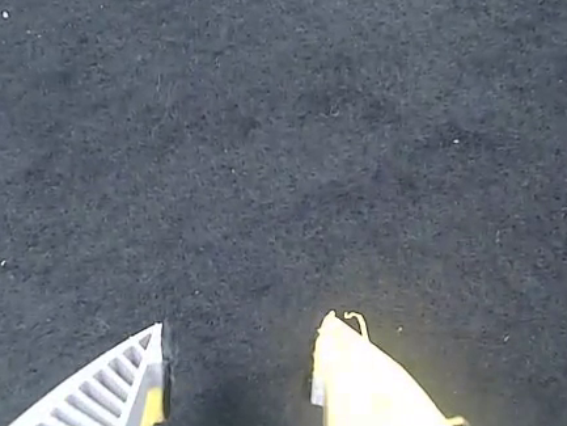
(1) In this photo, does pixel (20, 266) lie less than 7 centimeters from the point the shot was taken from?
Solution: no
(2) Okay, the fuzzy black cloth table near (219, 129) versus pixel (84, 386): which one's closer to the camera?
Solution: Pixel (84, 386) sits closer.
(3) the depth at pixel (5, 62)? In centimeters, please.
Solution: It's about 16.4 centimeters away.
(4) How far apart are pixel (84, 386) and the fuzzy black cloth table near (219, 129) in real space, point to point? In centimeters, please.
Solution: About 8.4 centimeters, straight-line.
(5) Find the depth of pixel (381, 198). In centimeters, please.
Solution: It's roughly 16.2 centimeters from the lens.
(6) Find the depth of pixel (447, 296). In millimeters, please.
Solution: Pixel (447, 296) sits about 155 millimeters away.
